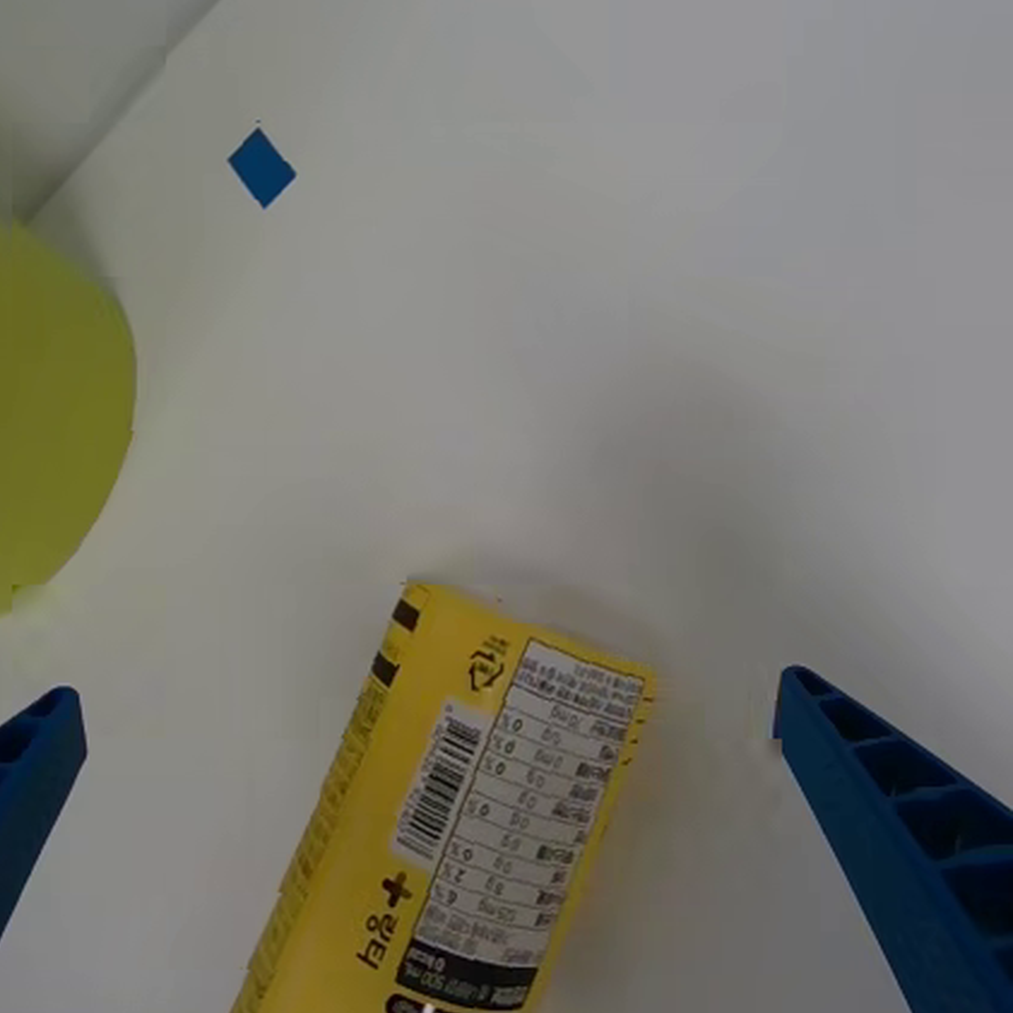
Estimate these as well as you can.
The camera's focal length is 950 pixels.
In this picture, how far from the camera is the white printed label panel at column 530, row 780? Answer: 19.0 centimetres.
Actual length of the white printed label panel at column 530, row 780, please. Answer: 7.2 centimetres.
